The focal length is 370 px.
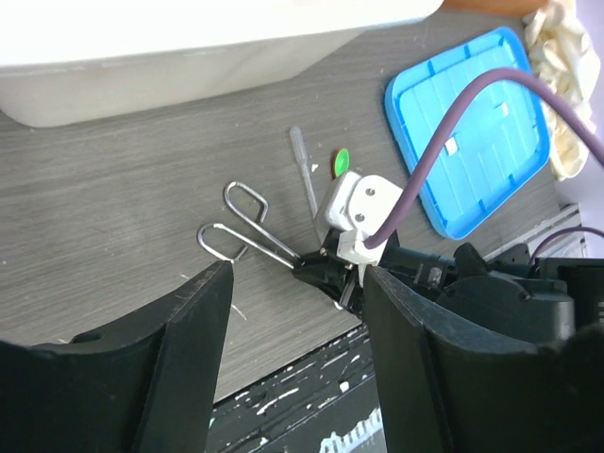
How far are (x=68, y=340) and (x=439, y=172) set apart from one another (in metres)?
0.466

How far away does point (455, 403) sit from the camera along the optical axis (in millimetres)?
63

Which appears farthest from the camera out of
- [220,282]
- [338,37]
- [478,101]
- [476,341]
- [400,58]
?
[478,101]

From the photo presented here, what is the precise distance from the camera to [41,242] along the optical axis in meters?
0.283

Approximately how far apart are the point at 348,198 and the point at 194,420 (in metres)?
0.165

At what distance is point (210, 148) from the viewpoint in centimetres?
35.5

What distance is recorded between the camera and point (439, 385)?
0.069 m

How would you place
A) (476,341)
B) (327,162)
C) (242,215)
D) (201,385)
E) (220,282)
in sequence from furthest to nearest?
(327,162), (242,215), (220,282), (201,385), (476,341)

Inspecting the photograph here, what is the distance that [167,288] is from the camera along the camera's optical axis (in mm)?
329

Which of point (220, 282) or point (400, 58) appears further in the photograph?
point (400, 58)

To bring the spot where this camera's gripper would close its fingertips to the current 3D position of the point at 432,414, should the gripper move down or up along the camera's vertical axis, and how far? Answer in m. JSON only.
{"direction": "down", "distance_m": 0.020}

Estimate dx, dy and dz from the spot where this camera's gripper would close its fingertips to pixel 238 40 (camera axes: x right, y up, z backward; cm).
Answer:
(-2.9, 11.0, -3.3)

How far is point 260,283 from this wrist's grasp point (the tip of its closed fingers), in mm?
233

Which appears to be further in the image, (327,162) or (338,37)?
(327,162)

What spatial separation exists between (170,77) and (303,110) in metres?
0.184

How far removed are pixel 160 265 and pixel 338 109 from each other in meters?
0.263

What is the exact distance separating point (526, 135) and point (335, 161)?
415 mm

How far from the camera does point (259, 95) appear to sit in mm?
384

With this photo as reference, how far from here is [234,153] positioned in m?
0.367

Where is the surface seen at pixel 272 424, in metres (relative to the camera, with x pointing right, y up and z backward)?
(-0.030, -0.199, -0.373)

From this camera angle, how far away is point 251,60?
0.274 meters

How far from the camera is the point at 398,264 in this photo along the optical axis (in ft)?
0.937

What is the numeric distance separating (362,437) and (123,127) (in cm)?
41.7

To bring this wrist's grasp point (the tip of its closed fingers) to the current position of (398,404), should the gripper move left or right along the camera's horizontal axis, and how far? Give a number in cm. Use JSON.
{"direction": "right", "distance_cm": 2.8}

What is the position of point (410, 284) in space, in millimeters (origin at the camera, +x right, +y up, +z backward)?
(80, -42, -276)

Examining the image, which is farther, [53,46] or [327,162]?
[327,162]

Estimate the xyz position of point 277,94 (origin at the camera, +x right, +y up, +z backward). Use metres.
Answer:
(-0.026, 0.143, -0.394)
